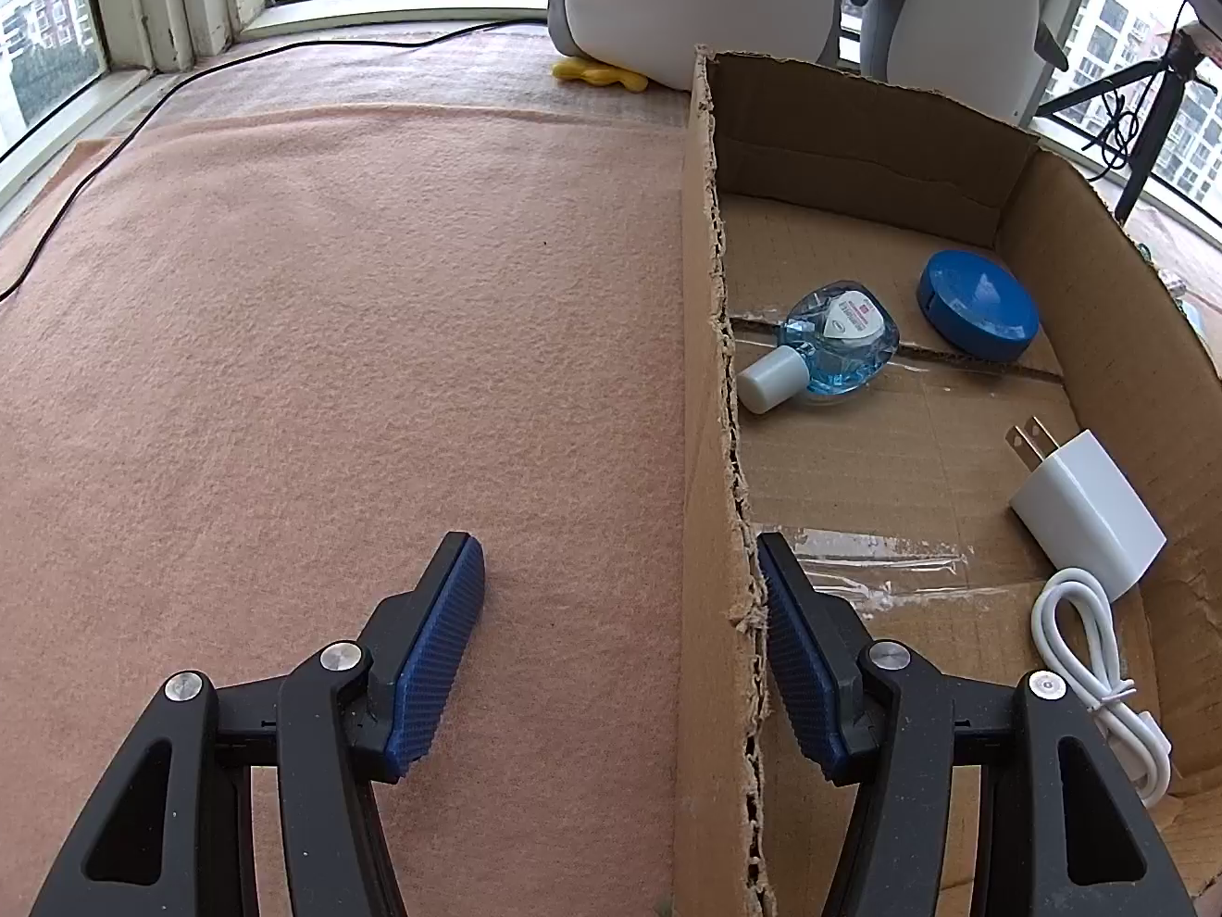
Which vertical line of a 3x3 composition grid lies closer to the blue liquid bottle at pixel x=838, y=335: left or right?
Right

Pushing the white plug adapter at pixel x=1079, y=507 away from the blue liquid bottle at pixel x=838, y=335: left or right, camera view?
Right

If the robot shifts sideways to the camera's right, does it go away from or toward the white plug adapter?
Toward

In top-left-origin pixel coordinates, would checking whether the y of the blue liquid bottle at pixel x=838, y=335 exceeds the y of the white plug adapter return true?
No

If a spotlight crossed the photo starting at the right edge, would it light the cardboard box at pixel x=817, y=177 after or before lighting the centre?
Before

